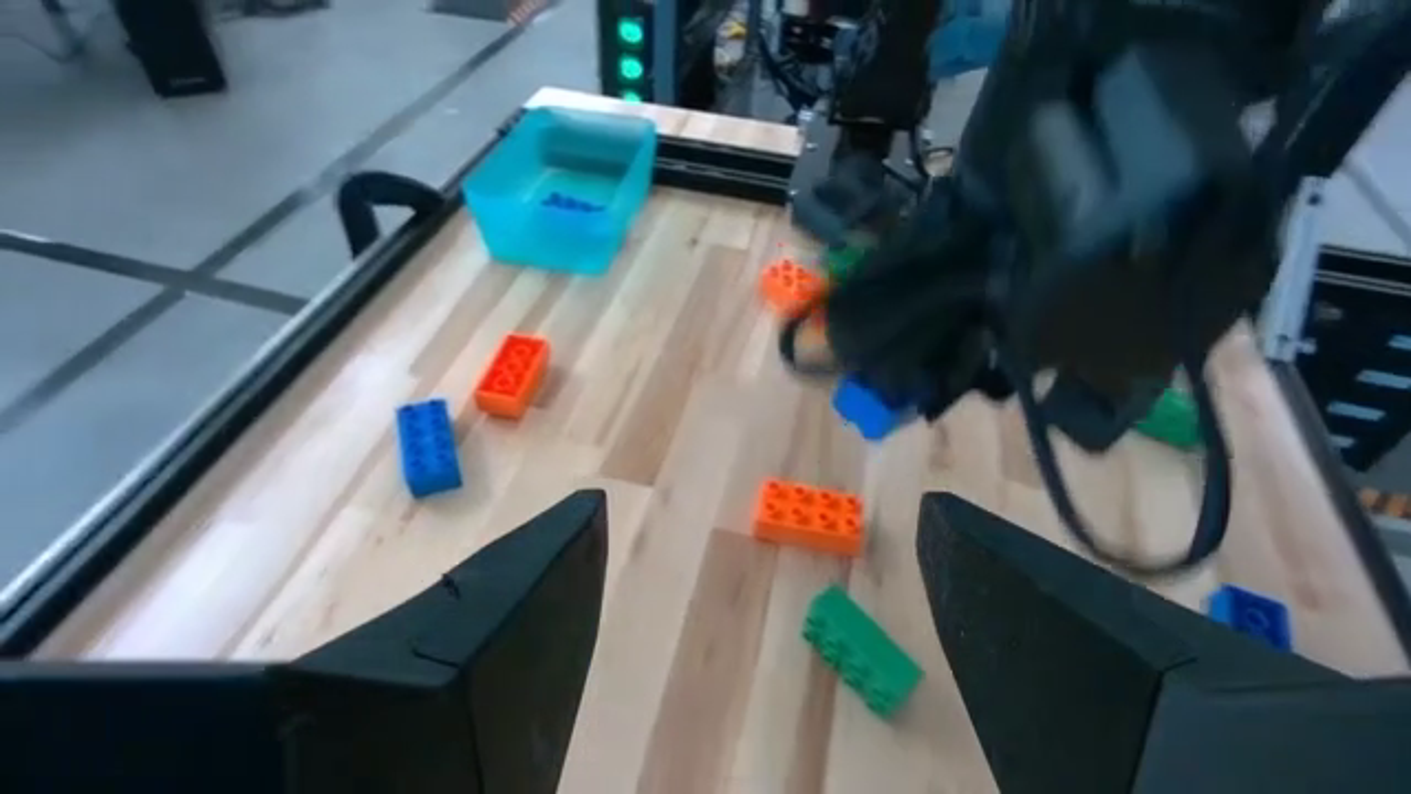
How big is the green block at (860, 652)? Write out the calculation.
Real span ≈ 6.4 cm
Endpoints: (813, 602), (905, 700)
Span in pixels = sqrt((905 - 813)^2 + (700 - 602)^2) = 134 px
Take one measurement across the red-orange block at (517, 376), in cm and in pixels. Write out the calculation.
Real span ≈ 3.6 cm
Endpoints: (491, 364), (538, 387)
Span in pixels = sqrt((538 - 491)^2 + (387 - 364)^2) = 52 px
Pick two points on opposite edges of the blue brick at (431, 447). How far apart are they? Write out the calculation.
Real span ≈ 3.2 cm
Endpoints: (402, 452), (454, 444)
Span in pixels = sqrt((454 - 402)^2 + (452 - 444)^2) = 53 px
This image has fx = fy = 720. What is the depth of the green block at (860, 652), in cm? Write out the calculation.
Depth = focal length * real span / span in pixels = 720 * 6.4 / 134 = 34.4 cm
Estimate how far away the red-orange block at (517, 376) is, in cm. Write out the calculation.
Depth = focal length * real span / span in pixels = 720 * 3.6 / 52 = 49.8 cm
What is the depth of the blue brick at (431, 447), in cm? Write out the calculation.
Depth = focal length * real span / span in pixels = 720 * 3.2 / 53 = 43.5 cm
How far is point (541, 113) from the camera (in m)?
0.694
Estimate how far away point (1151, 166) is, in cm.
18.7
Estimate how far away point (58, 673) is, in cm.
3.5
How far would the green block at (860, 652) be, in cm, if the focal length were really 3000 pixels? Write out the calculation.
Depth = focal length * real span / span in pixels = 3000 * 6.4 / 134 = 143.3 cm
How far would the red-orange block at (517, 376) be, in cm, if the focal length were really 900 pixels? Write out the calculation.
Depth = focal length * real span / span in pixels = 900 * 3.6 / 52 = 62.3 cm
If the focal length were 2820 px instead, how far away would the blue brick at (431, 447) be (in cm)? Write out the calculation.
Depth = focal length * real span / span in pixels = 2820 * 3.2 / 53 = 170.3 cm
